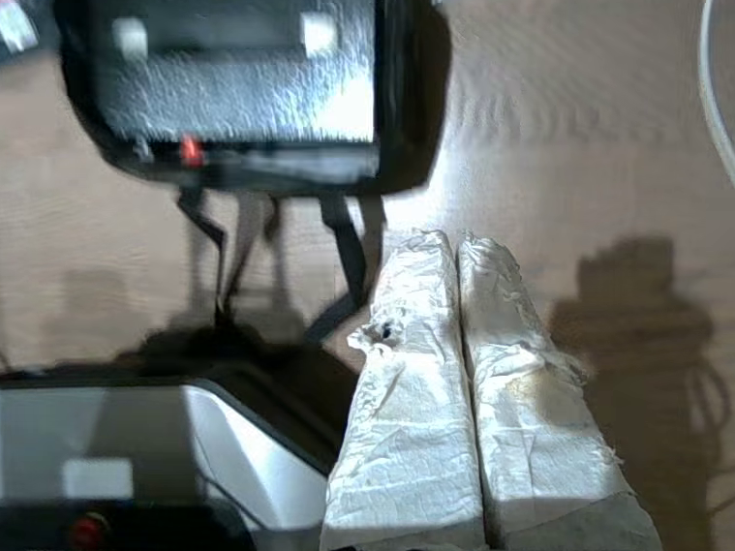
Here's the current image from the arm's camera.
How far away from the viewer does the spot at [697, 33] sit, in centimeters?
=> 60.2
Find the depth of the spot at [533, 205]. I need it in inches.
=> 25.8
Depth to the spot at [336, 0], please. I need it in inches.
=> 20.5
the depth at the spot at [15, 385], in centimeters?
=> 51.3
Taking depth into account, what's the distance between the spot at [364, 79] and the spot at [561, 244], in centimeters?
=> 27.8
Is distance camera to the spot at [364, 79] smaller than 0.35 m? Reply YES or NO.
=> NO
